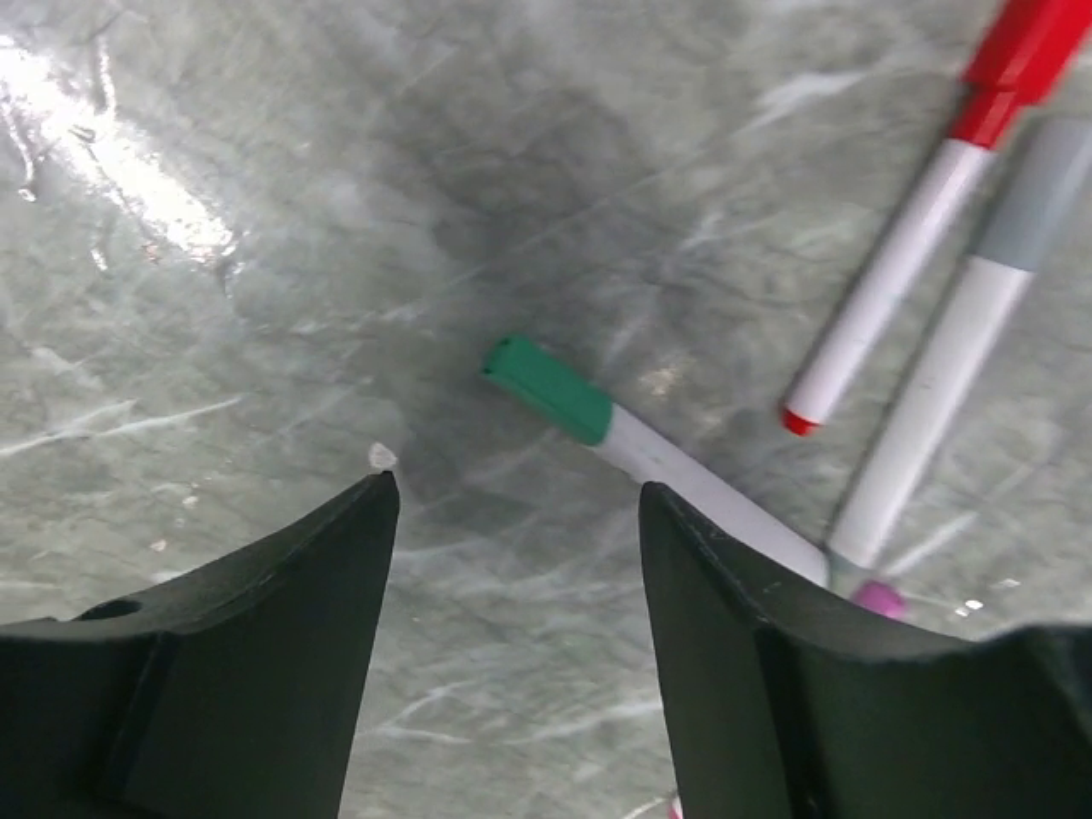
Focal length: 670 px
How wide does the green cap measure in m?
0.012 m

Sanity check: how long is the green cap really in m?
0.033 m

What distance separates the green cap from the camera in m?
0.147 m

